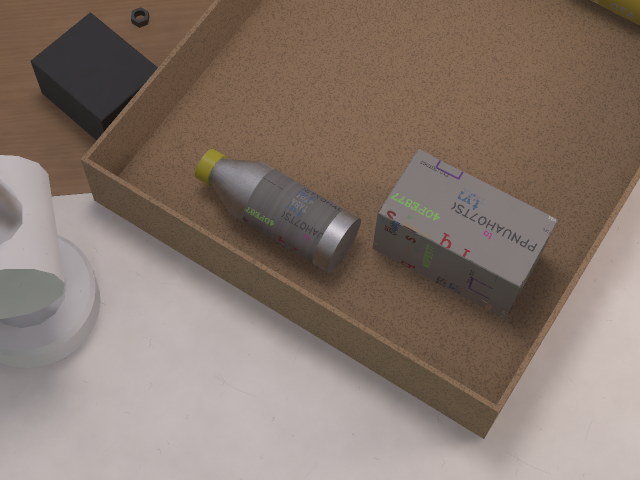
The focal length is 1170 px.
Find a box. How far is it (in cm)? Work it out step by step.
Pixel: (91, 74)
Edges: (58, 107), (118, 36)
Span in the image = √((118 − 58)² + (107 − 36)²) = 93 px
Actual span ≈ 8.6 cm
Distance = focal length × actual span ÷ span in the image = 1170 × 8.6 ÷ 93 = 108.2 cm
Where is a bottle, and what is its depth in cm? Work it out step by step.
Pixel: (281, 208)
Edges: (200, 160), (349, 248)
Span in the image = √((349 − 200)² + (248 − 160)²) = 173 px
Actual span ≈ 15.0 cm
Distance = focal length × actual span ÷ span in the image = 1170 × 15.0 ÷ 173 = 101.4 cm
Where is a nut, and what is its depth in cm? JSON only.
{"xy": [140, 13], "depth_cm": 112.7}
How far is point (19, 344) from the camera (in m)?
0.949
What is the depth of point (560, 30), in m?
1.131
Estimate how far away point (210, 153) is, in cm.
101.8
